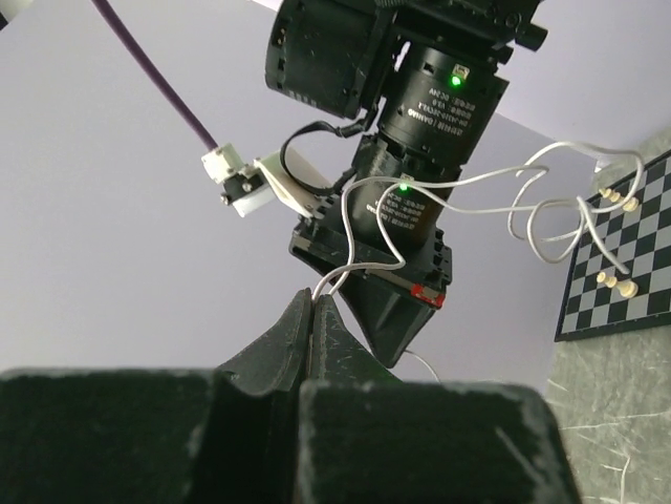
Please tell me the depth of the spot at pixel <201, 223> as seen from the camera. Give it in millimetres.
It's roughly 753 millimetres from the lens.
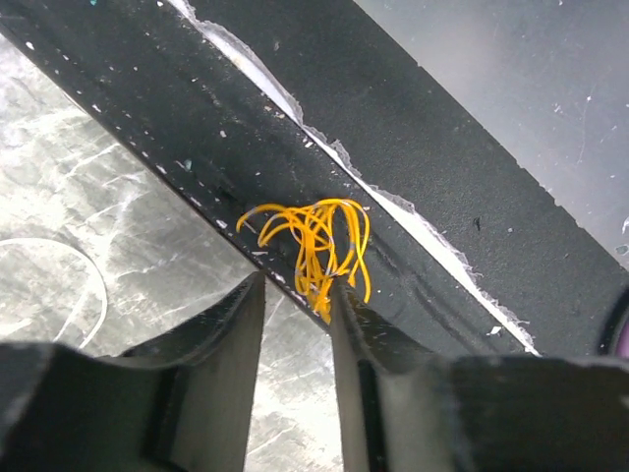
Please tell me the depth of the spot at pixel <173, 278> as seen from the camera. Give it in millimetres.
It's roughly 192 millimetres from the lens.
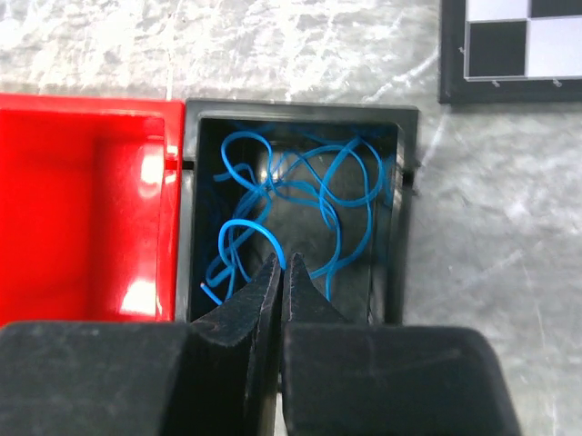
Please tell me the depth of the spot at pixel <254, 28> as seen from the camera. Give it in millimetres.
It's roughly 259 millimetres from the lens.
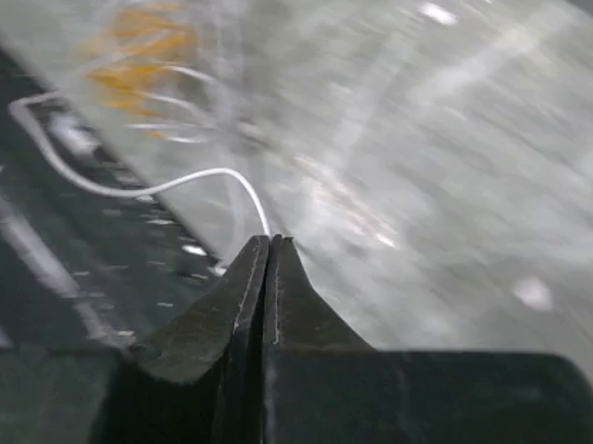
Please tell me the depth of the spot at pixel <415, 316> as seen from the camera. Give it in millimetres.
It's roughly 212 millimetres from the lens.
